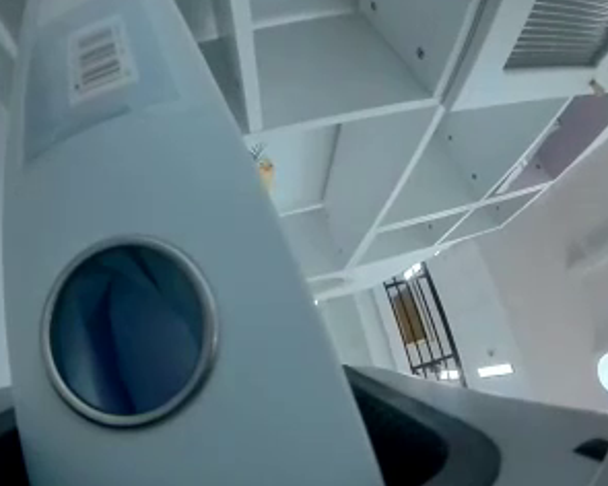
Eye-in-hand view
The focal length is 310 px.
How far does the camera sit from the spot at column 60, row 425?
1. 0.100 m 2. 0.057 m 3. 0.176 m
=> 2
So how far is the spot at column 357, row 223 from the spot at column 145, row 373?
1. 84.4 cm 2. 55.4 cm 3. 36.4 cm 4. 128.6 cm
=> 1
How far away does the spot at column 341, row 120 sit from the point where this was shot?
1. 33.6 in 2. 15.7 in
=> 2
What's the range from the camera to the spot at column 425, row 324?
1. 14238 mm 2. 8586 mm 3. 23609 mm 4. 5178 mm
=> 4
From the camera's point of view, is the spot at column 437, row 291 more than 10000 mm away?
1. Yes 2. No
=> 2
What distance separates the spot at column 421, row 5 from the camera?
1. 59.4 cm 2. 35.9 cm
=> 2
